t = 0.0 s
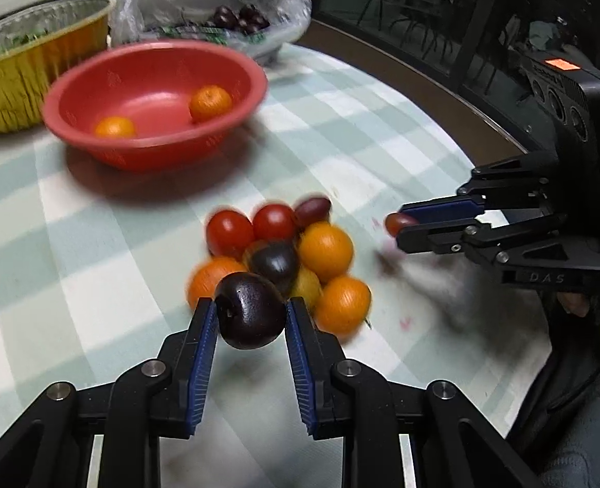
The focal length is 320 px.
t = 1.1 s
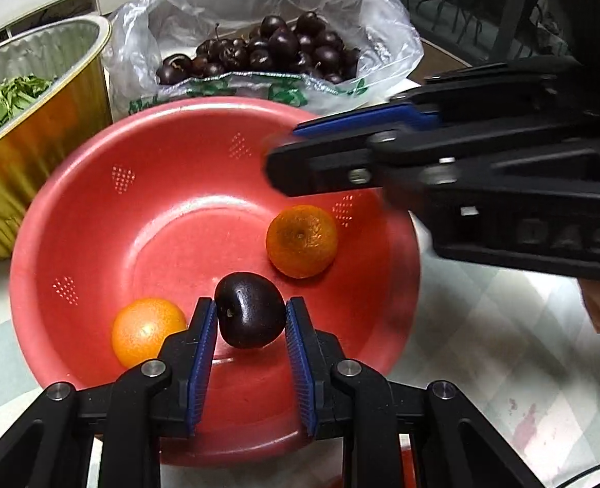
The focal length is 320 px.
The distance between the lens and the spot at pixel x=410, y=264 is 0.133 m.
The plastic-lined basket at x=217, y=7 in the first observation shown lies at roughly 0.379 m from the camera.
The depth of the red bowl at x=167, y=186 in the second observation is 0.190 m.
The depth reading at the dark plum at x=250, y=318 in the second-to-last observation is 0.112 m.
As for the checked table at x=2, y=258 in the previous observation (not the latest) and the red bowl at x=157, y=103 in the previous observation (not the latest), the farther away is the red bowl.
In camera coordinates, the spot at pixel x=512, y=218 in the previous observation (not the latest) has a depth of 0.304 m.
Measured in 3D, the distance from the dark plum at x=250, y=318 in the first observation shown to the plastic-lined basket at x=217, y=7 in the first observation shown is 0.484 m.
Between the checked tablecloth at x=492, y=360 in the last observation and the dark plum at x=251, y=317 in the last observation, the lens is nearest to the dark plum.
